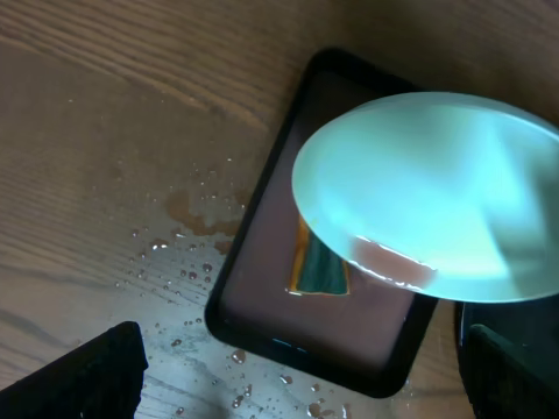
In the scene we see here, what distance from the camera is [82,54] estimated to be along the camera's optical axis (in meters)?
0.356

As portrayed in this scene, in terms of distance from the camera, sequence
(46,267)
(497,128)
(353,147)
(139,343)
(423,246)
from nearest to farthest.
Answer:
1. (139,343)
2. (497,128)
3. (353,147)
4. (423,246)
5. (46,267)

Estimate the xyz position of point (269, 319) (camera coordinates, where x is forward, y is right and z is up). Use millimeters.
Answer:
(355, -9, -103)

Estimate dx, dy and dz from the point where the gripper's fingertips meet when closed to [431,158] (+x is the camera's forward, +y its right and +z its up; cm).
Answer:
(10.5, 7.7, 6.1)

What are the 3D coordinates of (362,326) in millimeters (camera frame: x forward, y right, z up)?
(359, 80, -112)

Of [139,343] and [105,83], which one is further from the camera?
[105,83]

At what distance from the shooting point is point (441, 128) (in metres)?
0.181

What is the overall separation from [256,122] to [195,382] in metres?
0.250

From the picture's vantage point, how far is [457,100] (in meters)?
0.166

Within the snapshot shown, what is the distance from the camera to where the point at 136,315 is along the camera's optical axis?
35.5 centimetres

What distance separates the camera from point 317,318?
1.171 ft

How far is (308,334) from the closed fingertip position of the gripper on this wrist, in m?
0.276

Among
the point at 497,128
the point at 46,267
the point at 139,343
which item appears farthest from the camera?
the point at 46,267

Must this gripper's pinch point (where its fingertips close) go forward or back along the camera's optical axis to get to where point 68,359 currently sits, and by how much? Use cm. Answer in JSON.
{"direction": "back", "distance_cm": 2.1}

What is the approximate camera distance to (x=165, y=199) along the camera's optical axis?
35.7 cm

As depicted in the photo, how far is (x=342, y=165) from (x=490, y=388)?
15.7 centimetres

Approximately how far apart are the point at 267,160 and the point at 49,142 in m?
0.199

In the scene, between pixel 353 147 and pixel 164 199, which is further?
pixel 164 199

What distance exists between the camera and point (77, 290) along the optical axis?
0.353 meters

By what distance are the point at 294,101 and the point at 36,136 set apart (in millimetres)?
235

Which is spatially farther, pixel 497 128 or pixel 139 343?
pixel 497 128

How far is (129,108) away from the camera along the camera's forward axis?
35.7cm

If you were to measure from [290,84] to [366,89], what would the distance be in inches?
2.87

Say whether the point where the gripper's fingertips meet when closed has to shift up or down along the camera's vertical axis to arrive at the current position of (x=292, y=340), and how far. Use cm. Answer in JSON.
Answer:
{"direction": "down", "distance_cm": 9.0}

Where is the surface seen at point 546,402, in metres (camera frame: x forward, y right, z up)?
(0.061, 0.045, -0.033)

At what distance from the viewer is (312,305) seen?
35.7cm

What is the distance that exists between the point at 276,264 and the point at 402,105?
0.216 metres
